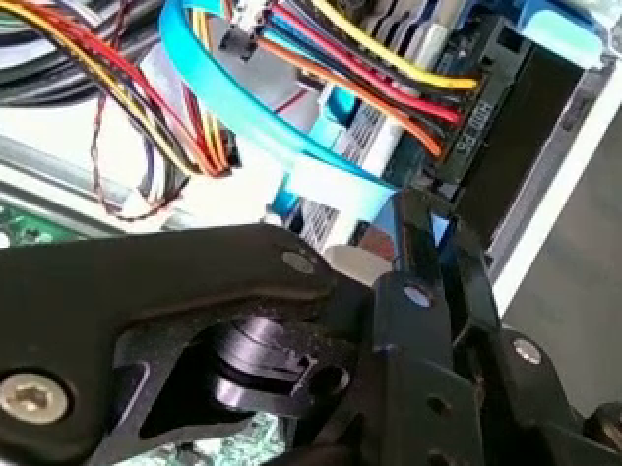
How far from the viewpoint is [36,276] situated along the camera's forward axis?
0.286 feet

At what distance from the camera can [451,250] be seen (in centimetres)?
14.7

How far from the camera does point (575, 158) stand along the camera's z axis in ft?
0.549

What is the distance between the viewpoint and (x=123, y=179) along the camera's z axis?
31.0cm

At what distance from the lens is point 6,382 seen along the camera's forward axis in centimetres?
7.2

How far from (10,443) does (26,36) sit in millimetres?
250

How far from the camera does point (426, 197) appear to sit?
16.0 cm

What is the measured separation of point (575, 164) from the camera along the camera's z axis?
16.8 centimetres

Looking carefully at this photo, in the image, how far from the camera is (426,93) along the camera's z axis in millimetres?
159

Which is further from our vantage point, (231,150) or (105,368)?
(231,150)

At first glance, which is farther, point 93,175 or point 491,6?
point 93,175

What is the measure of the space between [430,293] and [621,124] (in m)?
0.186

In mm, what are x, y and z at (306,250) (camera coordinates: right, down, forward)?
(-1, 3, 120)

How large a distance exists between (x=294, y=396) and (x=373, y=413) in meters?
0.026

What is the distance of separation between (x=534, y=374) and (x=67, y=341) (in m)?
0.072

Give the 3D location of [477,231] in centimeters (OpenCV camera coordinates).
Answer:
(3.7, 0.0, 17.2)

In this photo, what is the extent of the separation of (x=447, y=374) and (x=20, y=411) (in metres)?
0.053

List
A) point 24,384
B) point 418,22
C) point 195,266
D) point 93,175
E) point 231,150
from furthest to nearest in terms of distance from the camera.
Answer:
point 93,175
point 231,150
point 418,22
point 195,266
point 24,384

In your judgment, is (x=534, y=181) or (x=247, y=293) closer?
(x=247, y=293)

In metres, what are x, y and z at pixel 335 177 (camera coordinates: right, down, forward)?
(0.006, -0.011, 0.168)

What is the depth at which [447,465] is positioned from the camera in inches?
3.24

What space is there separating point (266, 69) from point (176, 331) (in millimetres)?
223

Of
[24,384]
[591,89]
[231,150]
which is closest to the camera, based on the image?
[24,384]
